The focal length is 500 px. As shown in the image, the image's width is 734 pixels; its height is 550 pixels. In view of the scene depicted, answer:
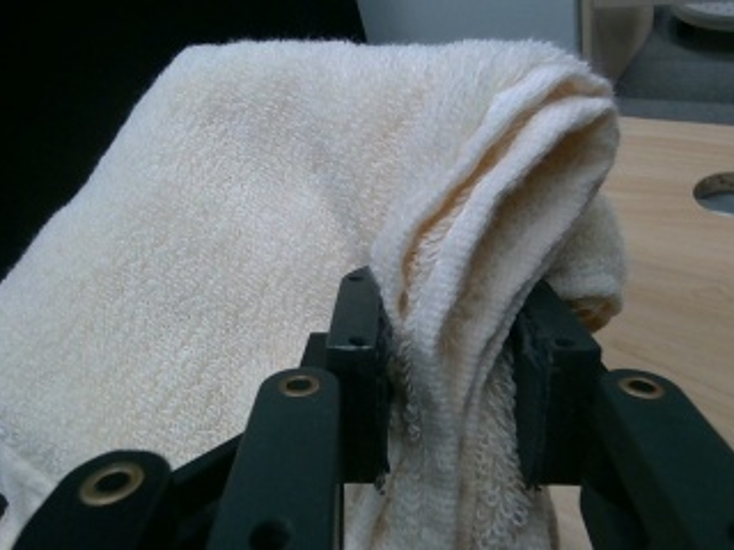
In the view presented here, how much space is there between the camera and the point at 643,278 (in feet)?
1.01

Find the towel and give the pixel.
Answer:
[462, 344]

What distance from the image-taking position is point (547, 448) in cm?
7.4

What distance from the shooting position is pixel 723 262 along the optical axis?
29.8 centimetres

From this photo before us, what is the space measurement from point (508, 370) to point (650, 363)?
23.0 cm

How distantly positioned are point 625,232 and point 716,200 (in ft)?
0.22

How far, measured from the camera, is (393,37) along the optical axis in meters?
1.62

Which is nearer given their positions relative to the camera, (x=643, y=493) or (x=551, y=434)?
(x=643, y=493)

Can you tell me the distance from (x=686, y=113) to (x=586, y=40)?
34.9 centimetres

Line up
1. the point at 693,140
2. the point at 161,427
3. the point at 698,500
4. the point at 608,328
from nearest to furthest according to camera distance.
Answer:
the point at 698,500 < the point at 161,427 < the point at 608,328 < the point at 693,140

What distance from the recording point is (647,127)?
415 millimetres

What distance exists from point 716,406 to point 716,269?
0.321 ft

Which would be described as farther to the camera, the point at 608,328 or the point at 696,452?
the point at 608,328

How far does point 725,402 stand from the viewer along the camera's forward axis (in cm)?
24.2

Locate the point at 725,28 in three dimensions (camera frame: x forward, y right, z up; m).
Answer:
(1.441, 1.091, 0.751)

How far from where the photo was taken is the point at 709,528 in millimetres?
44

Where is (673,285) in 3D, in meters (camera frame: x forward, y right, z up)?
(0.298, 0.191, -0.006)

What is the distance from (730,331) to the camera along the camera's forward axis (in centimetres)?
26.6
